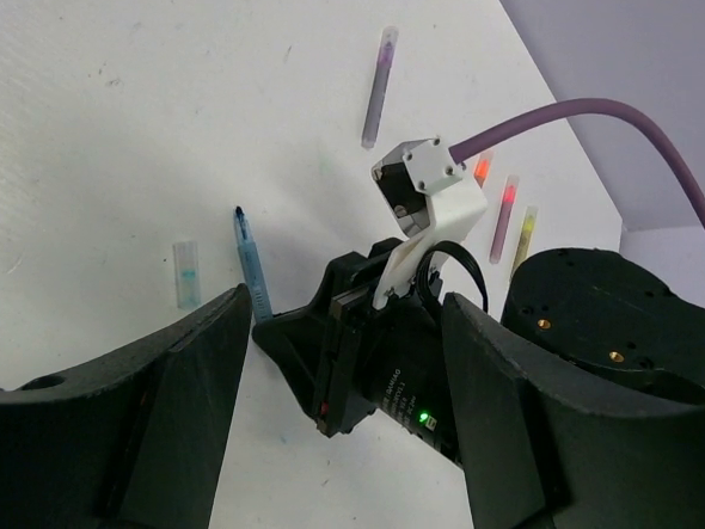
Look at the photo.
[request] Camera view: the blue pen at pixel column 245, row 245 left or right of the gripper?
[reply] Left.
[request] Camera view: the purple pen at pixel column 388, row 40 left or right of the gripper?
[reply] Right.
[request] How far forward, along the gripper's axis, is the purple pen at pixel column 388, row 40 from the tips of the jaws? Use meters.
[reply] About 0.342 m.
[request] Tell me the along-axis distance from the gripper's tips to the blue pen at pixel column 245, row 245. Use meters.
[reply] About 0.116 m.
